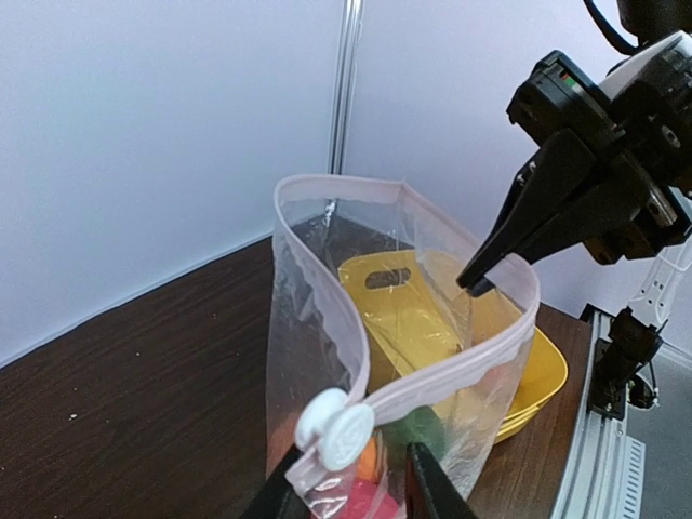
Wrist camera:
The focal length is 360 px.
Query: I need to know: is pixel column 69, row 307 over 80 centimetres from the camera?
Result: Nope
Query: How far does pixel column 359, row 38 sit from pixel column 440, row 202?
Result: Approximately 45.7 centimetres
Query: Find the depth of pixel column 440, row 202.
Result: Approximately 81.8 centimetres
Query: At what distance from the camera does pixel column 573, row 65 appear?
Result: Approximately 11.8 centimetres
Query: Need to know the nearer one: pixel column 532, row 115 or pixel column 66, row 196.
Result: Pixel column 532, row 115
Query: distance from camera to pixel column 359, row 38?
Result: Approximately 77.4 centimetres
